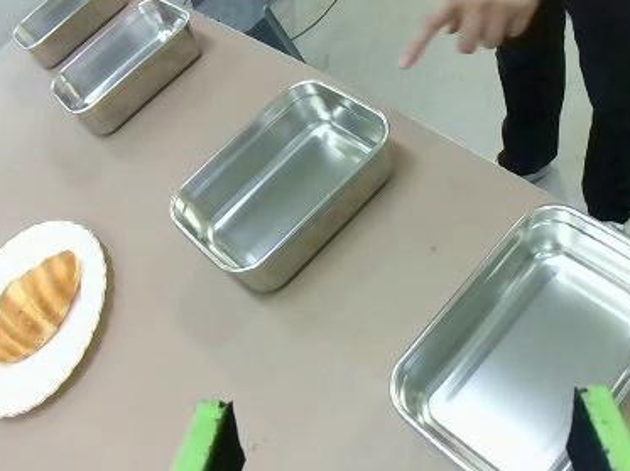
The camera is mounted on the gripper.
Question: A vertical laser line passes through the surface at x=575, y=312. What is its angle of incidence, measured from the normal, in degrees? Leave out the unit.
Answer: 1

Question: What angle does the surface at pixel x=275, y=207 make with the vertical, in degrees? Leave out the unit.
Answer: 89

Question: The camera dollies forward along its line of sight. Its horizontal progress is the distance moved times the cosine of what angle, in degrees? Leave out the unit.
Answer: 52

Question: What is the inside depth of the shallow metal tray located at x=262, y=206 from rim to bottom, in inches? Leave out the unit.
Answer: 2.1

